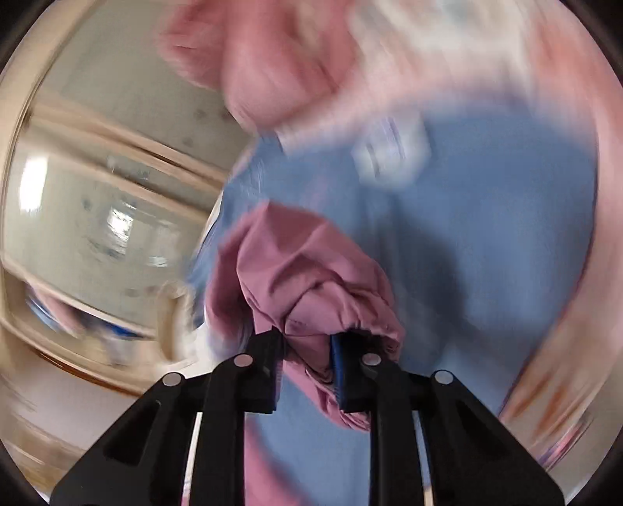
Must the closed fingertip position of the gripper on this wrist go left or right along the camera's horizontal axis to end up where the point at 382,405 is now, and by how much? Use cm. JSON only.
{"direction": "right", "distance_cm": 1.9}

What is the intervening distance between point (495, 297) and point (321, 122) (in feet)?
1.358

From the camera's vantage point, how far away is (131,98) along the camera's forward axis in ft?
2.344

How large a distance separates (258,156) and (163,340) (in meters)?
0.626

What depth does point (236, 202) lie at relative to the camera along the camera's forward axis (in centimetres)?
72.5

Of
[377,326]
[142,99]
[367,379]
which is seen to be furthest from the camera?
[142,99]

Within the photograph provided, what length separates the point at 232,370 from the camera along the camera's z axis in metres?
0.069

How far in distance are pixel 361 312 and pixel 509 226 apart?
0.128 meters

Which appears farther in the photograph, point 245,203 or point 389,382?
point 245,203

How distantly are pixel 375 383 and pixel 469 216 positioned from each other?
0.148m

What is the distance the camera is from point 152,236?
102.0cm

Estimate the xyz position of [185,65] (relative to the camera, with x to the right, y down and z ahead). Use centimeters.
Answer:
(-33.1, -50.8, 43.6)

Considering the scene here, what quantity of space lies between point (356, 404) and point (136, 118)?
50.31 inches

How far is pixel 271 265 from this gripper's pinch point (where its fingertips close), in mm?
45

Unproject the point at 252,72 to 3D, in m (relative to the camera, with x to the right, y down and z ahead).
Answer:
(-0.117, -0.377, 0.387)

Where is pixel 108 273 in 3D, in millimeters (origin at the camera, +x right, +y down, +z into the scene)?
(-1075, 112, 955)

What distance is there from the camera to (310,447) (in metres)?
0.172

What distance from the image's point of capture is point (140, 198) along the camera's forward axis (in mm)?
930

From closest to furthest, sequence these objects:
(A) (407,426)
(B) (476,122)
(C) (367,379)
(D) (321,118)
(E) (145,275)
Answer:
(A) (407,426)
(C) (367,379)
(B) (476,122)
(D) (321,118)
(E) (145,275)

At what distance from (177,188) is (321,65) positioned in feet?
3.073

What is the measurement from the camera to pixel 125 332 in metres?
1.127

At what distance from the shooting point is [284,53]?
0.343 m

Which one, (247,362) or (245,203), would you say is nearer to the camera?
(247,362)

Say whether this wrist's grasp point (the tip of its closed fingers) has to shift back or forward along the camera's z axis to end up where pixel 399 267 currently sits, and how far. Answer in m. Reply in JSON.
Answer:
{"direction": "forward", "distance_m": 0.061}

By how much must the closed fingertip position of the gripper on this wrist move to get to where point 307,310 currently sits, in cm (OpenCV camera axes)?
(-0.1, -1.4, -3.5)

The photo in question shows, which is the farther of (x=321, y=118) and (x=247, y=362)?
(x=321, y=118)

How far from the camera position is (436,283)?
0.518 ft
